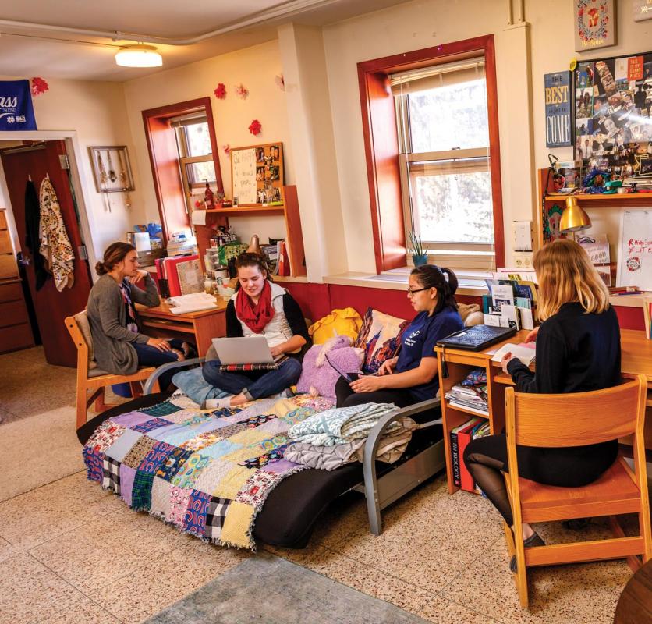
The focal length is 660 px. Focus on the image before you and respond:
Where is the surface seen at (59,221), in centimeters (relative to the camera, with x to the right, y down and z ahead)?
(-232, -78, 576)

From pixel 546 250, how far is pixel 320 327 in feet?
6.71

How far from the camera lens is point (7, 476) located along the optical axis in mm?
3967

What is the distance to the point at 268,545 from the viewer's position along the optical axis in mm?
2945

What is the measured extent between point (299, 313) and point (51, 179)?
291 cm

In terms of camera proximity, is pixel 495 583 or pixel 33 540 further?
pixel 33 540

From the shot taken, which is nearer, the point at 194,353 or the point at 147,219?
the point at 194,353

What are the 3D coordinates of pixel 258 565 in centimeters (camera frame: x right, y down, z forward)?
(-28, 107, 279)

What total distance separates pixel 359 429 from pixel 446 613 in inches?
34.0

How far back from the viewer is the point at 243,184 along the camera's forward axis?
5.03 metres

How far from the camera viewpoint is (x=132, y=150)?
5.96 meters

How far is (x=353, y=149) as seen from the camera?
14.4 feet

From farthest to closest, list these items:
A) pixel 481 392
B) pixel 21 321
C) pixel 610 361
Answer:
1. pixel 21 321
2. pixel 481 392
3. pixel 610 361

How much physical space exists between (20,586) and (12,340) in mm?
4990

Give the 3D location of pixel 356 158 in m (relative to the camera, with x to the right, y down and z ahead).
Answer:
(0.20, -1.01, 4.38)

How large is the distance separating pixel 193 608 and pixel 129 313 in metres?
2.55

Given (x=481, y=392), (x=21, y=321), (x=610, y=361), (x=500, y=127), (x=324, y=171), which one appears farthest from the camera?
(x=21, y=321)

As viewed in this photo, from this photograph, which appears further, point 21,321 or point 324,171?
point 21,321

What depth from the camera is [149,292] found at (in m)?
4.91

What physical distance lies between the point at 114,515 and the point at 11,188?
3.88m

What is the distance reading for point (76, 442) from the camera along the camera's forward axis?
440 centimetres

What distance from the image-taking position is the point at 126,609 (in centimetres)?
260

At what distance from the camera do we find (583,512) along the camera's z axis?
2293 mm
